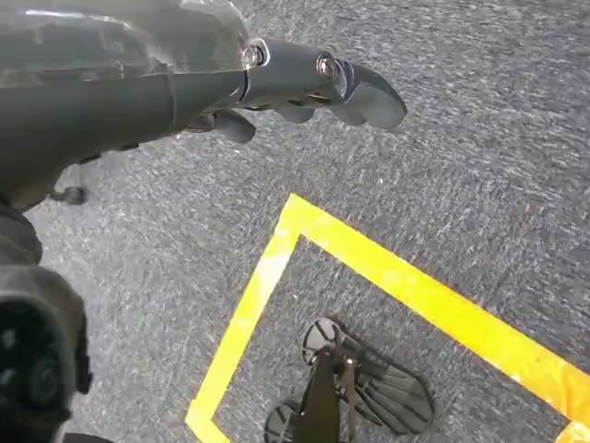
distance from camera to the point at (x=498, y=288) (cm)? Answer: Maybe 45.2 cm.
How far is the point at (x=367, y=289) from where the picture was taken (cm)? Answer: Its depth is about 55.3 cm.
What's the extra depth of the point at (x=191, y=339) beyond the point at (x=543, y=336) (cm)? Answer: Approximately 34.3 cm.
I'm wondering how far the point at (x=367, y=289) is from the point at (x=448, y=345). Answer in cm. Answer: My estimate is 12.8 cm.
